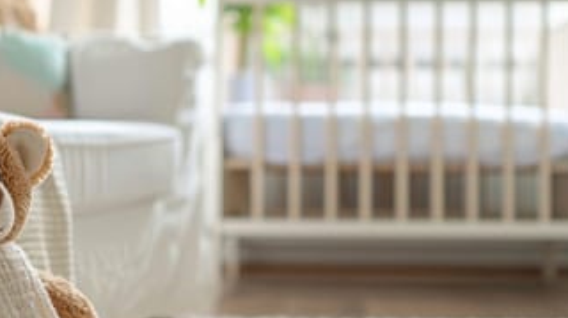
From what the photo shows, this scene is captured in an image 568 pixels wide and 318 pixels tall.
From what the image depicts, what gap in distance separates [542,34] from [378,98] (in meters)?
1.10

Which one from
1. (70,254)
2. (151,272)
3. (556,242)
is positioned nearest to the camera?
(70,254)

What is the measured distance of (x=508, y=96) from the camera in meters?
2.69

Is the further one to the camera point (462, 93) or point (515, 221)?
point (462, 93)

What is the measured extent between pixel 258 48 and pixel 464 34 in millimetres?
1199

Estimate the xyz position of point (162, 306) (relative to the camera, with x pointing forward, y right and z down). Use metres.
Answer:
(2.09, -0.24, 0.29)

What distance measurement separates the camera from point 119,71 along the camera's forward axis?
2152 millimetres

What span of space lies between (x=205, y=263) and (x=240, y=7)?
103cm

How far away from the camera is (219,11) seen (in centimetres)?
270

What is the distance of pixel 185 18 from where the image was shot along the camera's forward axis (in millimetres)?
3413

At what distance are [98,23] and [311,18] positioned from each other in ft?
3.25

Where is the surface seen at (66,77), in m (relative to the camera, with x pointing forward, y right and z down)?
(2.18, -0.45, -0.17)

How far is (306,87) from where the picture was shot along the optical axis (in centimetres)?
362

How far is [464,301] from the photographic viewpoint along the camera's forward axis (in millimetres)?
2657

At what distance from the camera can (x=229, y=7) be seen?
10.6ft

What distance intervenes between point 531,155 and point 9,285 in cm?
180

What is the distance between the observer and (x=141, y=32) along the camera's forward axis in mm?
2915

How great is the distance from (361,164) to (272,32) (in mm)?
955

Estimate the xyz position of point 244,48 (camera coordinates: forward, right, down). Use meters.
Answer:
(3.46, -0.13, -0.36)

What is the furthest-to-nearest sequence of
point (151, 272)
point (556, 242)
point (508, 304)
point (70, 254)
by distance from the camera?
point (556, 242), point (508, 304), point (151, 272), point (70, 254)

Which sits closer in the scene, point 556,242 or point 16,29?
point 16,29

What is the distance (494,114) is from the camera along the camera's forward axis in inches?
108

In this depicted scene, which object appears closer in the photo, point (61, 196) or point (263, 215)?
point (61, 196)
